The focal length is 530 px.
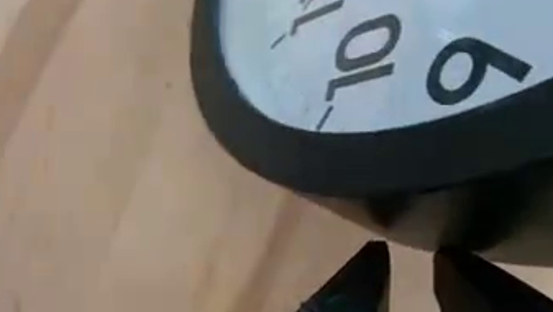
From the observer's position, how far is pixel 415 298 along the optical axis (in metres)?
0.185

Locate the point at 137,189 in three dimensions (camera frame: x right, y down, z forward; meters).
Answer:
(-0.045, 0.011, 0.184)

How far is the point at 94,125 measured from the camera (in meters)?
0.188

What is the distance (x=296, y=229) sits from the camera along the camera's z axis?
18.6 cm

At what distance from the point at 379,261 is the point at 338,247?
0.098 m

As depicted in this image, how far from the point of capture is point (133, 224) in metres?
0.181

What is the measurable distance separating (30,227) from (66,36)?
65 millimetres

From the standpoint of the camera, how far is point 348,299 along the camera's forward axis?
0.074 m

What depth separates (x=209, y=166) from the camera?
188 millimetres

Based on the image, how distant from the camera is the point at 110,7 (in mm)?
196

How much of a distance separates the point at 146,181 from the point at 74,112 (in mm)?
33

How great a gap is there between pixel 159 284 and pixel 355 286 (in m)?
0.113

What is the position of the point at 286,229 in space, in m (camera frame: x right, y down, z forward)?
(0.004, 0.025, 0.186)

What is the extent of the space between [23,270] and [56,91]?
59 millimetres

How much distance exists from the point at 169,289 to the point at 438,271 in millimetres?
114

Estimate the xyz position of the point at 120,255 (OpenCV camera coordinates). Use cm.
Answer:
(-4.9, 3.2, 17.8)

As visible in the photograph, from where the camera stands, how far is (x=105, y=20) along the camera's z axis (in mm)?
195

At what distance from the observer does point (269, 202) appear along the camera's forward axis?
18.7 centimetres
